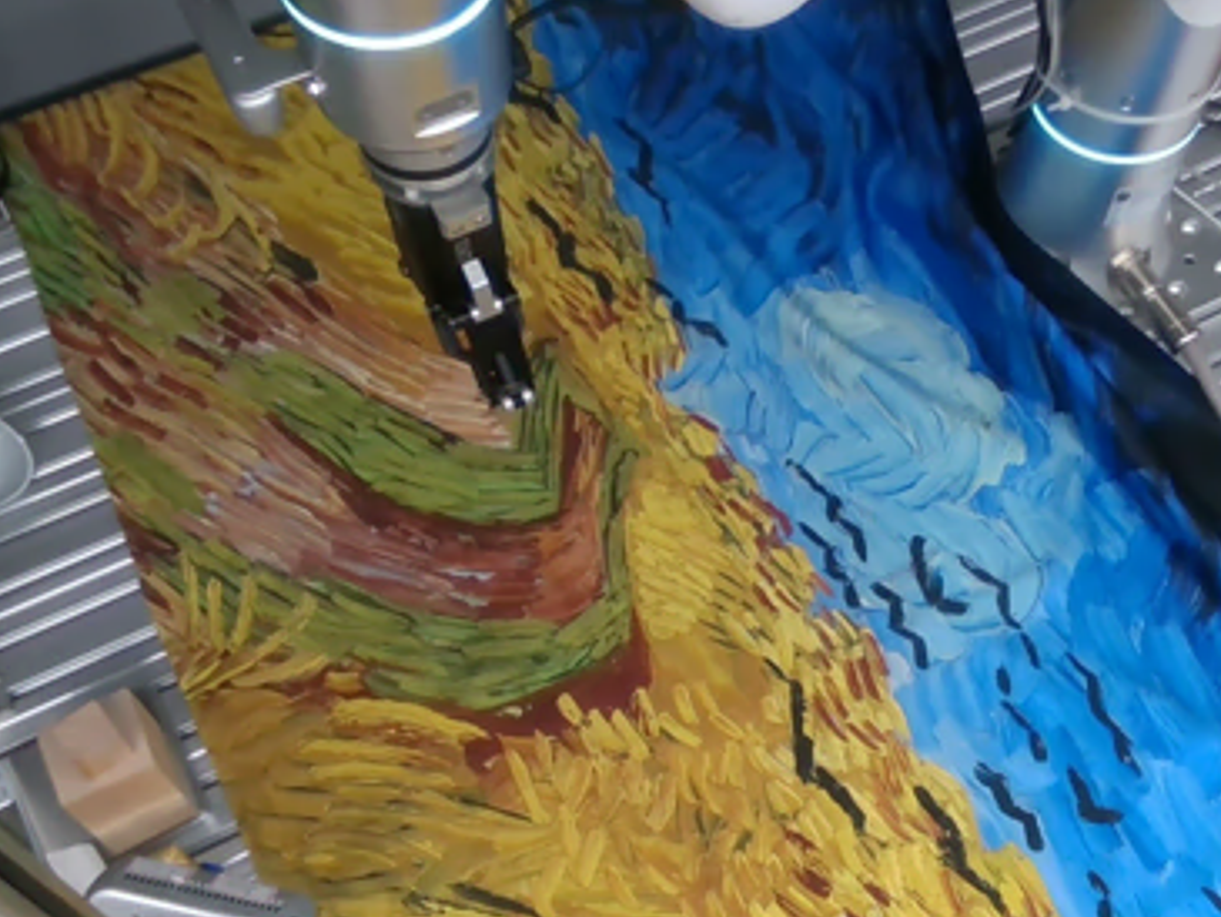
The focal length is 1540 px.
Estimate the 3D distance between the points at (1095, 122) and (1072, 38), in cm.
6.2
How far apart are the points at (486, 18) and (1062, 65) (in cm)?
47.6
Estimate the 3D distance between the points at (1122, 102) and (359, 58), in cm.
55.0
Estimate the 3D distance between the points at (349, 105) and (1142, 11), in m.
0.517
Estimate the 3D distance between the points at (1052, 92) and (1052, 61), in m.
0.022
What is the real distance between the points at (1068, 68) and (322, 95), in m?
0.533
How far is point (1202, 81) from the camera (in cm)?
102.9
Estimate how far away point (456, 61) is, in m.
0.704
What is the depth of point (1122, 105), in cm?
103.3
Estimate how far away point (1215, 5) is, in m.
0.957
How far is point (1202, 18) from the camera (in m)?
0.965
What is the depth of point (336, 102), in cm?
72.4
